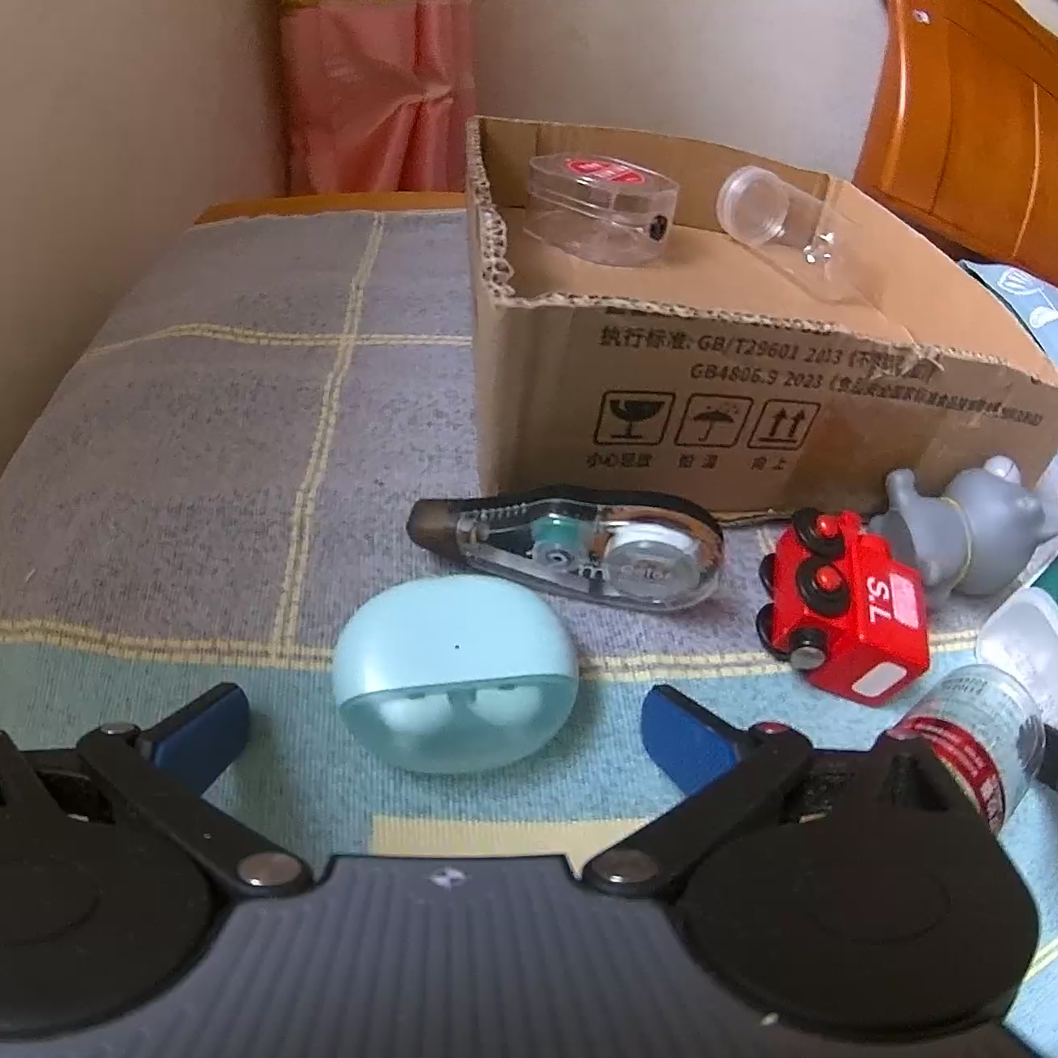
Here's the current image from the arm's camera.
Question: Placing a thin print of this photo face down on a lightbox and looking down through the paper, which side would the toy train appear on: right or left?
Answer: Left

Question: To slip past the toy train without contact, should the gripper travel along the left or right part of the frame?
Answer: Left

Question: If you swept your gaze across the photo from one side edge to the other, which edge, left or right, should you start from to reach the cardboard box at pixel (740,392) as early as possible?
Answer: Right

